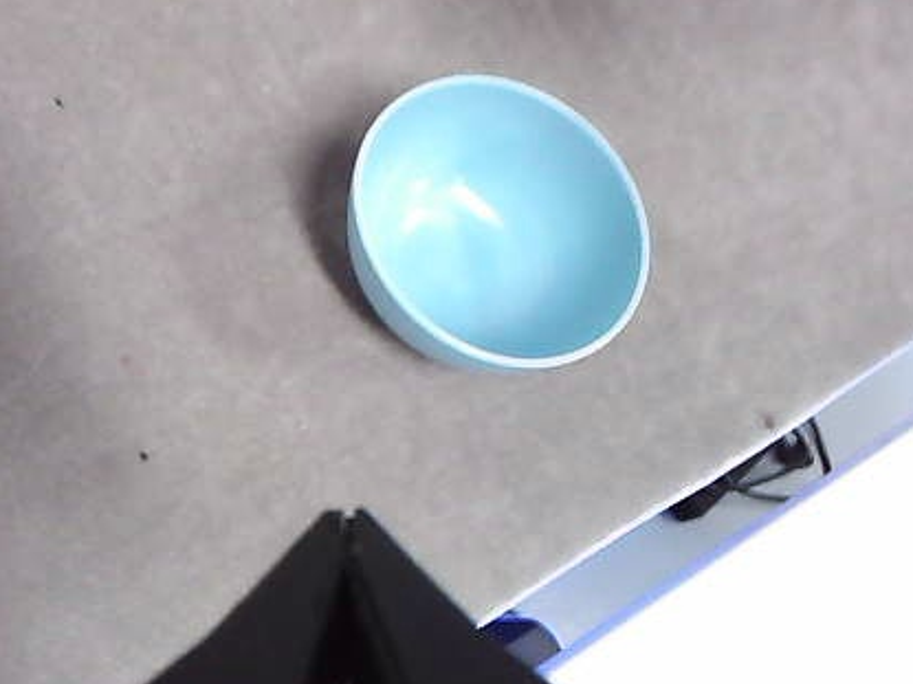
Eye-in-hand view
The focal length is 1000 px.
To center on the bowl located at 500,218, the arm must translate right.
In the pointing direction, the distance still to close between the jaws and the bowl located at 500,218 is 31.3 centimetres.
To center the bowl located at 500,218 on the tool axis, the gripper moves 6.6 centimetres right and 2.9 centimetres down.
